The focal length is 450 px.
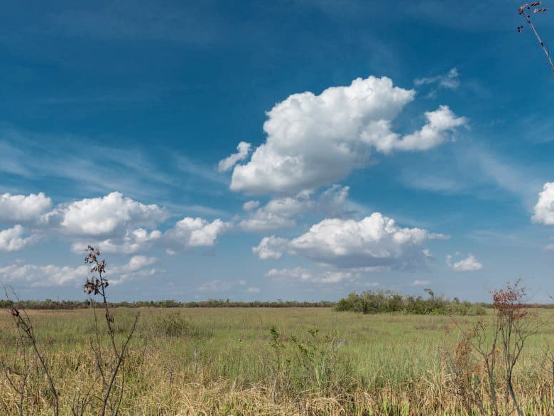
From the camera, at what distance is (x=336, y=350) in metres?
9.28

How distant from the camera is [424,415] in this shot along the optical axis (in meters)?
8.24

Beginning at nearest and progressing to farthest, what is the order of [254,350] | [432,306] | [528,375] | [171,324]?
[528,375]
[254,350]
[171,324]
[432,306]

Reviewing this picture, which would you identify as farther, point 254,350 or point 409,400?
point 254,350

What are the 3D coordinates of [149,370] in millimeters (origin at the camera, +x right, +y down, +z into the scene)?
(-2987, 3802, 10688)

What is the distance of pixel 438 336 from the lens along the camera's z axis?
716 inches

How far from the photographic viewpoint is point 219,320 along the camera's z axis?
26670 millimetres

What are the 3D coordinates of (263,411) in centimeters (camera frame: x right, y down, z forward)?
(-21, 331, 736)

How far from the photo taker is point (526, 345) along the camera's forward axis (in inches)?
627

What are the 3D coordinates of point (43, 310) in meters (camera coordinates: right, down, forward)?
(-21.61, 9.48, 42.53)

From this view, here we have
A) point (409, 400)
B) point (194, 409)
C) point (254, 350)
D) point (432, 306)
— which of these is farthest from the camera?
point (432, 306)

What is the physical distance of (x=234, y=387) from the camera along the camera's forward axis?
905 cm

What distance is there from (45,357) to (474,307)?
36.6 meters

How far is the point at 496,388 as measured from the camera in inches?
371

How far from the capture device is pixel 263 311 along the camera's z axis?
136 feet

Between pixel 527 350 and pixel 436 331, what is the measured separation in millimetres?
6814

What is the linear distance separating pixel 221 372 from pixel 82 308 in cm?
4480

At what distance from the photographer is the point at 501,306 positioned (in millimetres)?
6192

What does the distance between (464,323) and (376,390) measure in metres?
17.0

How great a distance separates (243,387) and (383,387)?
2.87 meters

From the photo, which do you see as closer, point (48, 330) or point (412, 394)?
point (412, 394)

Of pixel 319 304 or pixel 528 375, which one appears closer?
pixel 528 375

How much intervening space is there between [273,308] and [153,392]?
4655cm
